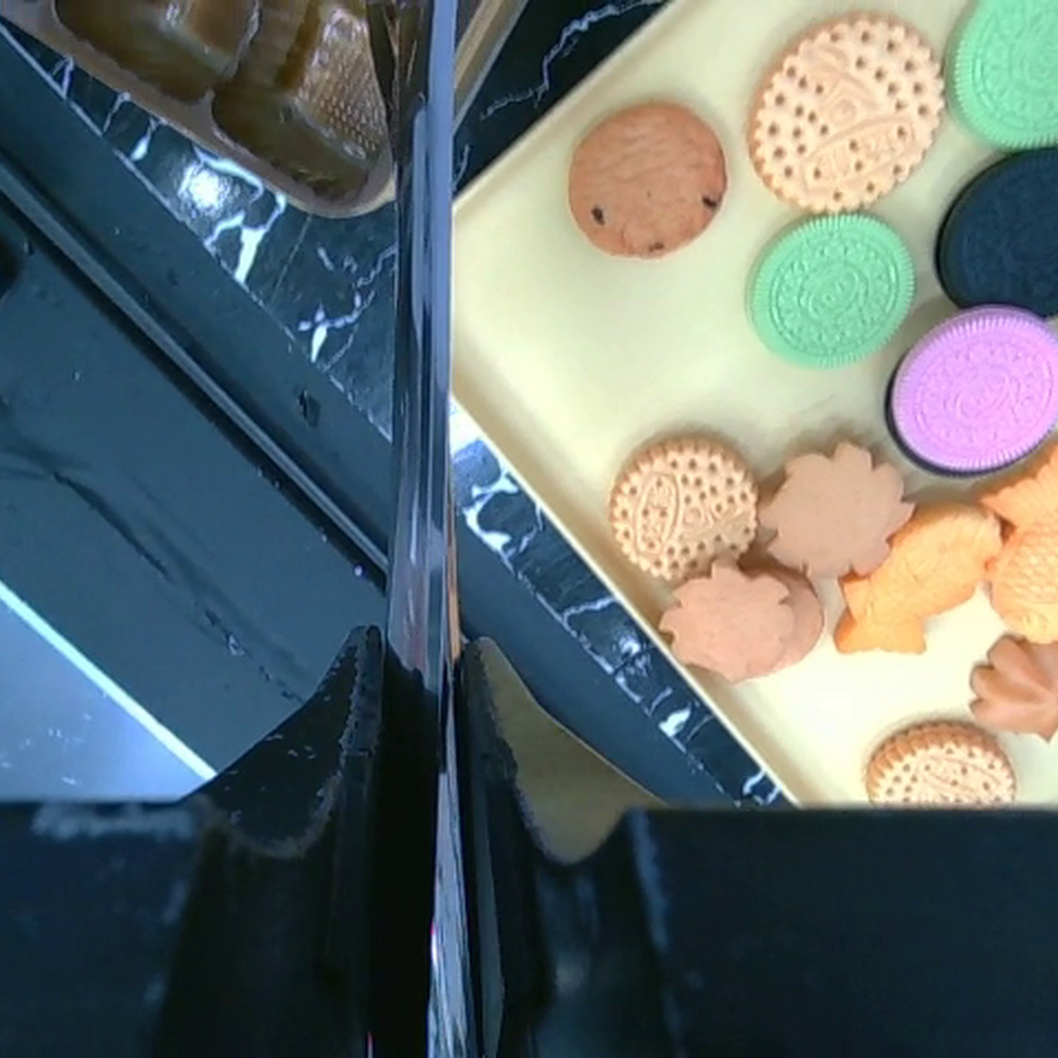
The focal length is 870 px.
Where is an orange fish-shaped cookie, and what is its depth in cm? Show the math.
Position in the image: (946, 545)
Opposite edges: (851, 651), (976, 509)
Size in the image = sqrt((976 - 851)**2 + (651 - 509)**2) = 189 px
True size ~ 6.1 cm
Distance = focal length * true size / size in the image = 870 * 6.1 / 189 = 28.1 cm
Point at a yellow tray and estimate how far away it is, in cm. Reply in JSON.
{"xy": [589, 353], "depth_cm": 27.1}
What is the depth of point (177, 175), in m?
0.27
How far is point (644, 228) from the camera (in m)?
0.25
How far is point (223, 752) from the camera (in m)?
0.36
